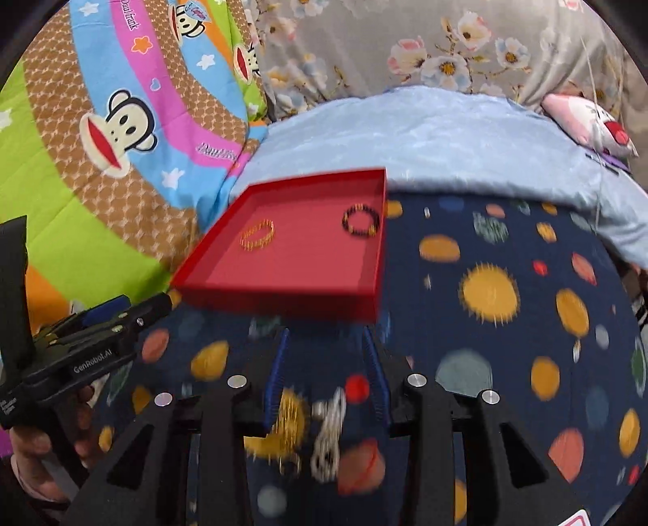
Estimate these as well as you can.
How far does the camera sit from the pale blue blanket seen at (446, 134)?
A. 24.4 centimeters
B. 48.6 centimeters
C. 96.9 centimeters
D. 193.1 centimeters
B
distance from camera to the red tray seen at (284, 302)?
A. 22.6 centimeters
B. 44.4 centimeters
A
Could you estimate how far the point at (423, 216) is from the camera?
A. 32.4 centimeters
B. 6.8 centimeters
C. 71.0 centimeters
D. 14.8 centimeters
A
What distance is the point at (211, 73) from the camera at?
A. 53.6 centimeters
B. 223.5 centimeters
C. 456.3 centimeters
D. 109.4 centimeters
A
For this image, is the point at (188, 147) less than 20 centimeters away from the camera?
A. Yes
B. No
B
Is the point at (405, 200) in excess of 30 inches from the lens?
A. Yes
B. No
B
